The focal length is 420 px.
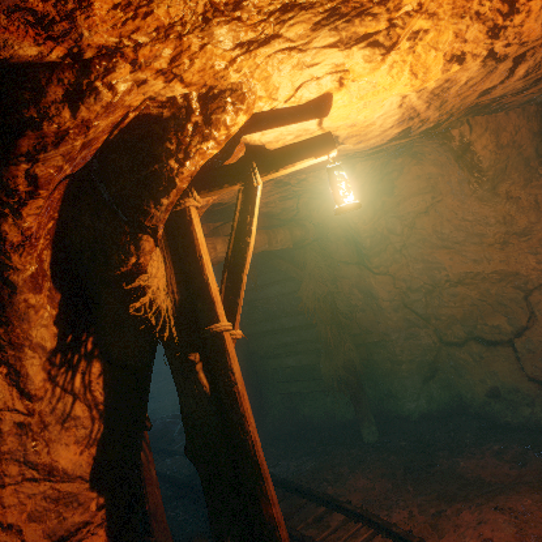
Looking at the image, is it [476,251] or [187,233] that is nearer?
[187,233]

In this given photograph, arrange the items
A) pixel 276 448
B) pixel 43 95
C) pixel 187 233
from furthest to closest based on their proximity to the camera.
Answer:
pixel 276 448
pixel 187 233
pixel 43 95

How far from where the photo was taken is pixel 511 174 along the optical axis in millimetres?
5900

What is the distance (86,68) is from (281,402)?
844 centimetres

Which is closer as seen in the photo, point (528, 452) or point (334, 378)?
point (528, 452)

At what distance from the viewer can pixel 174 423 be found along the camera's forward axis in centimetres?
1230

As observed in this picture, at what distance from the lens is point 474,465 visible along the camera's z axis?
6.20m

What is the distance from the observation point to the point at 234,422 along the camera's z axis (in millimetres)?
3326

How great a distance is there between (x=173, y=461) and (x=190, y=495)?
1875 millimetres

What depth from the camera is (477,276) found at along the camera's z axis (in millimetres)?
6600

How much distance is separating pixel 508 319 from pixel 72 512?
20.2 ft

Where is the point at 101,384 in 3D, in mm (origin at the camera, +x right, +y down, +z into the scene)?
(-1263, 823, 3232)

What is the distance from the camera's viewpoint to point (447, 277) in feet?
22.6

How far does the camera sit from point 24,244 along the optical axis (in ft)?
8.11

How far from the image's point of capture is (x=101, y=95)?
201 centimetres

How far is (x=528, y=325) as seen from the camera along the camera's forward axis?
6313 millimetres

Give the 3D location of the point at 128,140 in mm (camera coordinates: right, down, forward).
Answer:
(-957, -883, 2724)

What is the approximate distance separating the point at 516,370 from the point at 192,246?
573 centimetres

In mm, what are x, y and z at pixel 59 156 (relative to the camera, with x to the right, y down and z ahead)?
(-1142, -626, 2202)

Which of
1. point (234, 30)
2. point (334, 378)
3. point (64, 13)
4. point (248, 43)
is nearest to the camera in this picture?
point (64, 13)

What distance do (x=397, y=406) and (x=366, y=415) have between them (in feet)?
2.76

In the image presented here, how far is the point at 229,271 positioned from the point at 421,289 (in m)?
4.82

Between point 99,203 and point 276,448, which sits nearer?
point 99,203
